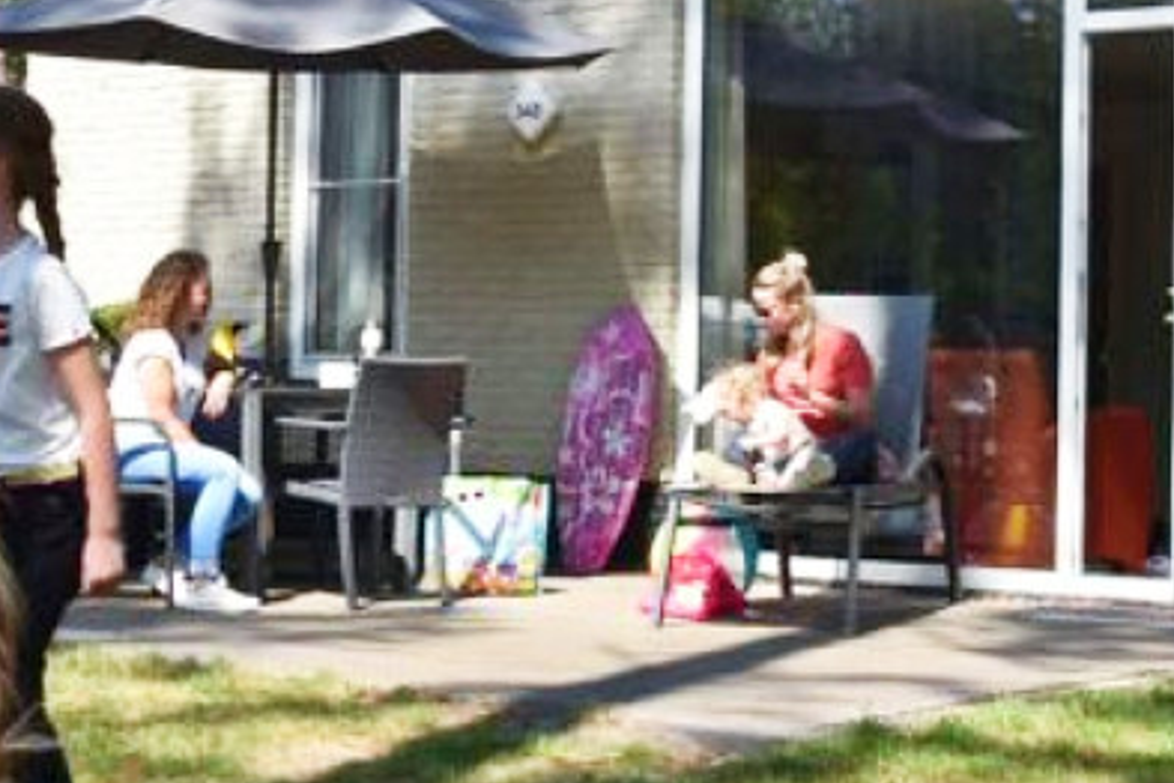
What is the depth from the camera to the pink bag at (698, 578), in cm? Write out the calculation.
Edge pixels: (660, 599), (746, 600)
Actual span across the view ≈ 30.5 cm
Span in pixels = sqrt((746 - 660)^2 + (600 - 599)^2) = 86 px
Focal length ≈ 2450 px
Distance from the camera = focal length * actual span / span in pixels = 2450 * 30.5 / 86 = 868.9 cm
